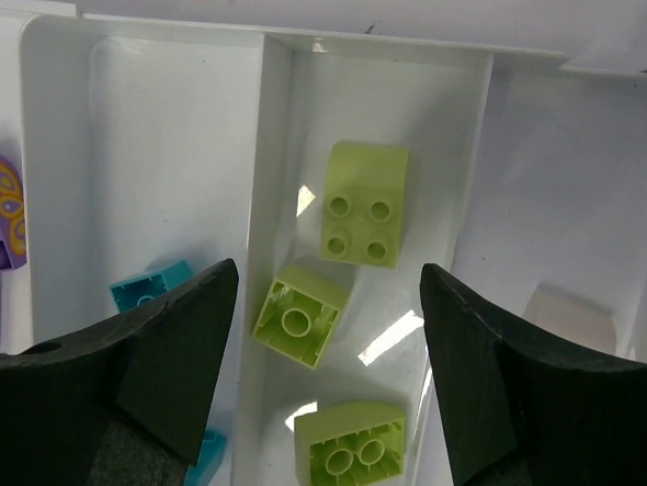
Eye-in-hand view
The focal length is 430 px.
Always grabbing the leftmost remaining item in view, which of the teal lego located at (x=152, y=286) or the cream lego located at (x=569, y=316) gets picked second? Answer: the cream lego
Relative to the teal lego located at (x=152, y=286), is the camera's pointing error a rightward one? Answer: yes
